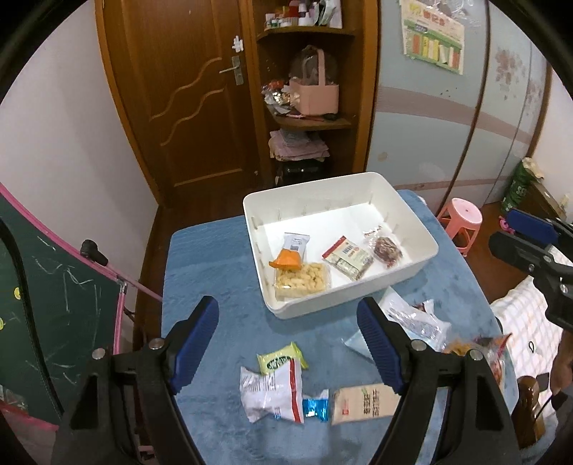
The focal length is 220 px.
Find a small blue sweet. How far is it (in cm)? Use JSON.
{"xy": [315, 407], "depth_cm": 23.9}
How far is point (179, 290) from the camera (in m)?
0.392
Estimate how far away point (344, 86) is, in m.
0.711
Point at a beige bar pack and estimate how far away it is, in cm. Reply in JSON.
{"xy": [361, 402], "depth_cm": 24.3}
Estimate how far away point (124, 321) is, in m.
0.829
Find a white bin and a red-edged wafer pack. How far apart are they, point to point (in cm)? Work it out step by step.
White bin: at (412, 218), depth ≈ 37.4 cm
Red-edged wafer pack: at (347, 257), depth ≈ 40.2 cm
Gap across the image ≈ 15.0 cm
Depth gap = 40.2 − 37.4 = 2.8 cm
Total distance = √(gap across the image² + depth gap²) = √(15.0² + 2.8²) = 15.3 cm
